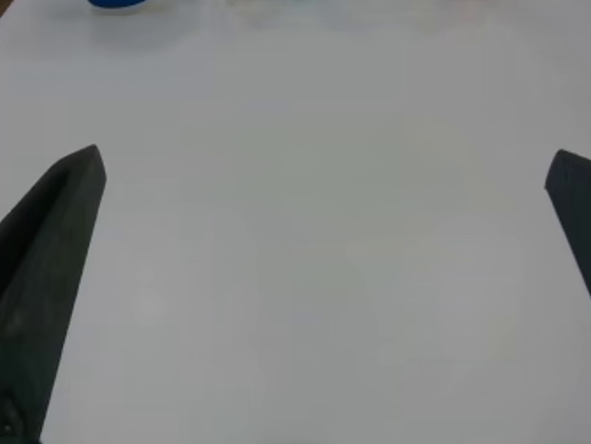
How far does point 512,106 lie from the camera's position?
376 mm

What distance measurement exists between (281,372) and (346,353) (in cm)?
3.0

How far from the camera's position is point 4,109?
37.8 cm

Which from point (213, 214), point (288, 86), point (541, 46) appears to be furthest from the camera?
point (541, 46)

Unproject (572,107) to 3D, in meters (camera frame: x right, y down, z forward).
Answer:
(0.183, -0.076, 0.374)

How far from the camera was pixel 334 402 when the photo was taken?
23.8 cm

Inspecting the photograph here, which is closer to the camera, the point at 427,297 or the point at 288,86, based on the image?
the point at 427,297

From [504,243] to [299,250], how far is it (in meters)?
0.11

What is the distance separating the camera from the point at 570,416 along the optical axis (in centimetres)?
23.3

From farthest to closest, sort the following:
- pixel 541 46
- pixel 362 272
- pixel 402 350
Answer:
pixel 541 46 → pixel 362 272 → pixel 402 350

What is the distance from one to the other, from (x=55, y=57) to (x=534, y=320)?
1.235 feet

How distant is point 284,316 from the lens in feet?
0.87

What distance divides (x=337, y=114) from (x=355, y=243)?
111 mm

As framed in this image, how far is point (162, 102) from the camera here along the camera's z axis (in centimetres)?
38.3

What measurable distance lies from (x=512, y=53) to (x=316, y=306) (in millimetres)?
273

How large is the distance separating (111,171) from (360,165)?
14.8 cm

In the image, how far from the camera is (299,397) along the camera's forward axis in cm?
23.9

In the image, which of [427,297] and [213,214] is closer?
[427,297]

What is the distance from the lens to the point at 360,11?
47.0 cm

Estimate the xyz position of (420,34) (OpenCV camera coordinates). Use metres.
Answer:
(0.099, -0.149, 0.443)

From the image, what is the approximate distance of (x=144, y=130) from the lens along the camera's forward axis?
0.36m

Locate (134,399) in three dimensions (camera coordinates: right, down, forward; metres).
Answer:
(-0.067, 0.074, 0.239)

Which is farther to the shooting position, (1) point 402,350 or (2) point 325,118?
(2) point 325,118
